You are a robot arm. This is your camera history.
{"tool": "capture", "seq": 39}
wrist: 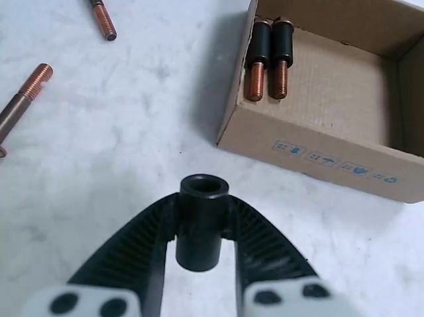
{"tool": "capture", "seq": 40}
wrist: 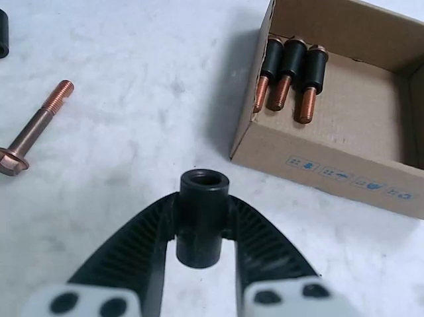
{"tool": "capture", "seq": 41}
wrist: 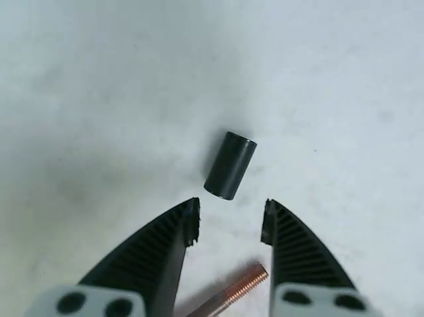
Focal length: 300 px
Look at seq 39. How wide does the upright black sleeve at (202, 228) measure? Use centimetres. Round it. 2
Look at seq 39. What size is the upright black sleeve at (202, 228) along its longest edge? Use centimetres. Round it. 4
